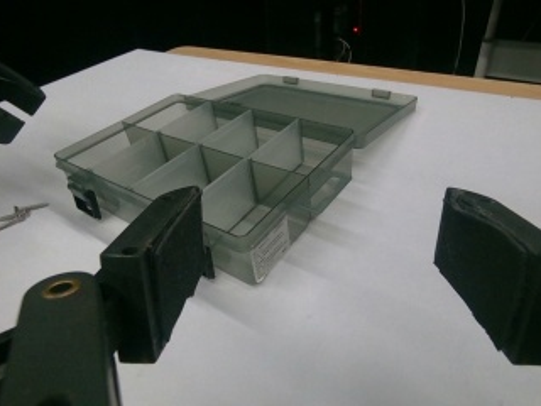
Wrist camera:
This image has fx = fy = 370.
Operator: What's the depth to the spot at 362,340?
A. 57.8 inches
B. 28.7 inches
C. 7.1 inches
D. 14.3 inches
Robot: C
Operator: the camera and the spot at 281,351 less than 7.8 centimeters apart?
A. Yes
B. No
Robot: B
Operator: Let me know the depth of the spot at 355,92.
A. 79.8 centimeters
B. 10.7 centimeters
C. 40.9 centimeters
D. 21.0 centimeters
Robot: C
